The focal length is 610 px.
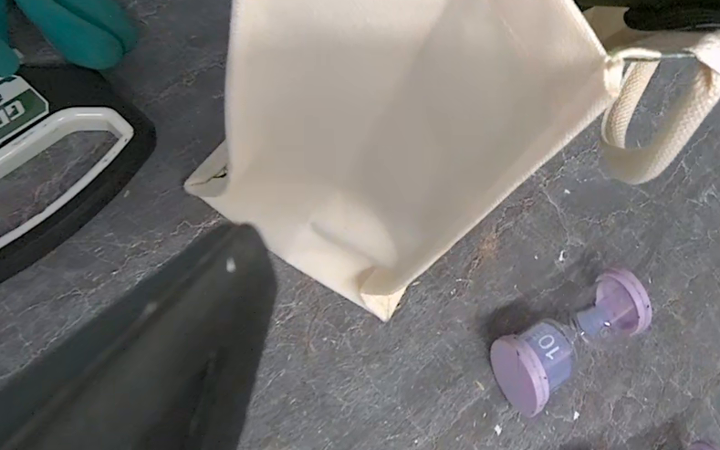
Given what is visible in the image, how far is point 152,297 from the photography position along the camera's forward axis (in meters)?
0.08

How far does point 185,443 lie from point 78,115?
12.63 inches

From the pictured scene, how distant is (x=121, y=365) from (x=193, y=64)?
392 mm

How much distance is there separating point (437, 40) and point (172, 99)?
0.28 m

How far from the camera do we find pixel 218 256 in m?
0.09

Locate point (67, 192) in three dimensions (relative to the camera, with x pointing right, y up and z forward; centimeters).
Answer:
(-14.3, 2.0, 35.9)

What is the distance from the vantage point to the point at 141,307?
0.271 ft

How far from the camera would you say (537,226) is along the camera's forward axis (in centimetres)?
44.6

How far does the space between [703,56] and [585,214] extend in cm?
30.8

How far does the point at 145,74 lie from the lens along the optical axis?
1.412 ft

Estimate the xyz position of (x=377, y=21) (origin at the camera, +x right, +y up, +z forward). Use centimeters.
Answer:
(0.6, 5.9, 18.5)

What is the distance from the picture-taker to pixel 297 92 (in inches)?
8.63

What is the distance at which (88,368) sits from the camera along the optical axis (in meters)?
0.07

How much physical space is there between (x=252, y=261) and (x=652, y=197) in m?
0.47

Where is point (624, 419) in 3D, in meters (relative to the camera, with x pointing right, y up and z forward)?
(0.180, -0.123, 0.408)

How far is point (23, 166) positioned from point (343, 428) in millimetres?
215

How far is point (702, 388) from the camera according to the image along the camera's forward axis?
17.02 inches

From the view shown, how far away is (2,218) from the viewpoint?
1.181ft
